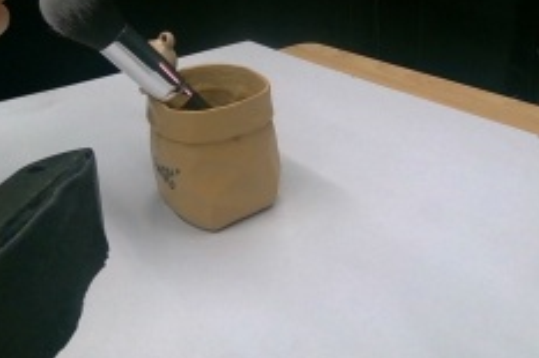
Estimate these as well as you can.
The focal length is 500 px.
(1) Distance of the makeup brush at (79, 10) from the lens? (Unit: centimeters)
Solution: 23.5 cm
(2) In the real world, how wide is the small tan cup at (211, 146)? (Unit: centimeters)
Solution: 7.0 cm
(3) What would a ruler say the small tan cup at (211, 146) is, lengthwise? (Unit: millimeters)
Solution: 104 mm
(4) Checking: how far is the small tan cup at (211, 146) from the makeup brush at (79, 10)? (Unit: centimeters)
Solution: 9.3 cm
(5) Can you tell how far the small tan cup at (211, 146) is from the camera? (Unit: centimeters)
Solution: 27.0 cm
